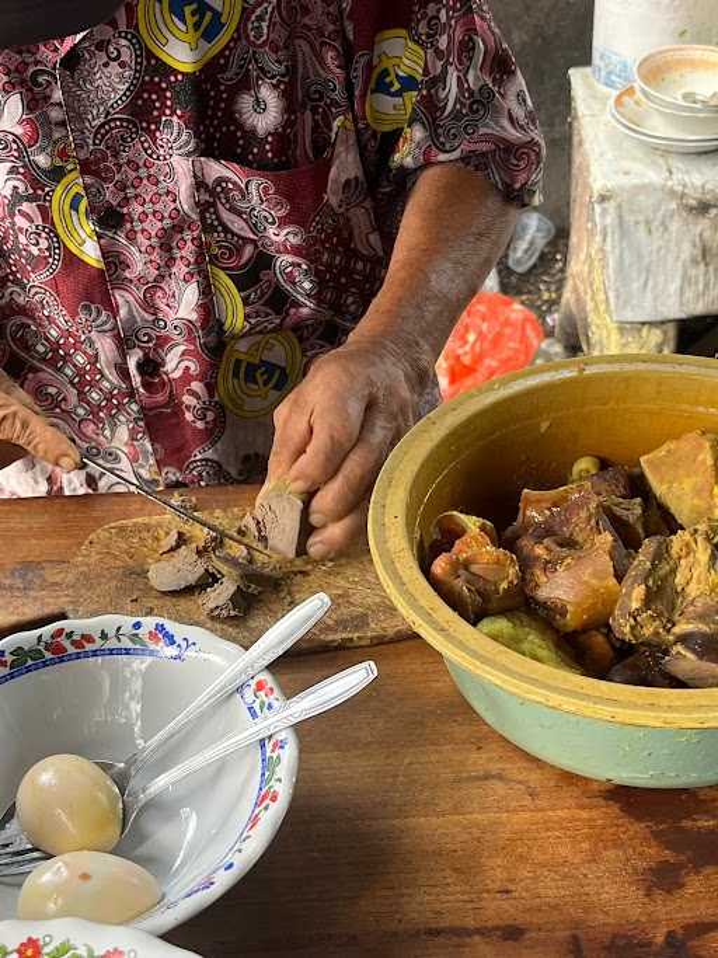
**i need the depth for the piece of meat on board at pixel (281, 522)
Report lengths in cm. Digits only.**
109

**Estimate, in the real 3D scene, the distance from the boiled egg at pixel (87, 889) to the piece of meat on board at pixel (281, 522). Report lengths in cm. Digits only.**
34

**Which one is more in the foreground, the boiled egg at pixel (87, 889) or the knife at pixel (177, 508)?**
boiled egg

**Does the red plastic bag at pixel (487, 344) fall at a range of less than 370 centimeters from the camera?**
yes

